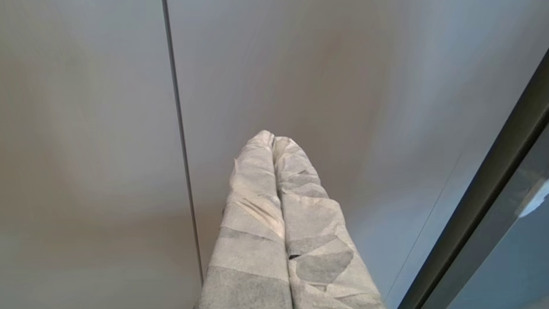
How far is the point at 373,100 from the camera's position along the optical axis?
49.3cm

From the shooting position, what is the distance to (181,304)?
0.642 m

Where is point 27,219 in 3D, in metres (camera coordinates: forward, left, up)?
(0.399, 0.276, -0.073)

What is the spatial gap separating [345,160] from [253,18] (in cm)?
26.0

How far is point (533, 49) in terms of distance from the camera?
554mm

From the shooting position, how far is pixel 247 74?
0.395 m

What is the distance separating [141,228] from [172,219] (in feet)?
0.134

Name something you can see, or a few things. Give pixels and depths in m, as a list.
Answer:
- beige cabinet doors [41, 130]: 0.342 m

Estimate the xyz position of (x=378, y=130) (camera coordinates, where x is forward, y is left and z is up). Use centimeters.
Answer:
(53.6, -14.0, 3.2)

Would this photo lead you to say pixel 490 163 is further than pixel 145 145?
Yes

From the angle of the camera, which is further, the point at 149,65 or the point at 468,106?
the point at 468,106

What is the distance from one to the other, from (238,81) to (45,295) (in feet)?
1.310

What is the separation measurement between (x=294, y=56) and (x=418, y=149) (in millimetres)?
294

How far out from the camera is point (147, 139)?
0.396 m

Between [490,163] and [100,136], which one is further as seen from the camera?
[490,163]

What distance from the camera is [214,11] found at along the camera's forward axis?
1.119 ft

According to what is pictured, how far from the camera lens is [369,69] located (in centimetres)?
45.6

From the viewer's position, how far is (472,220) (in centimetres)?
80.3
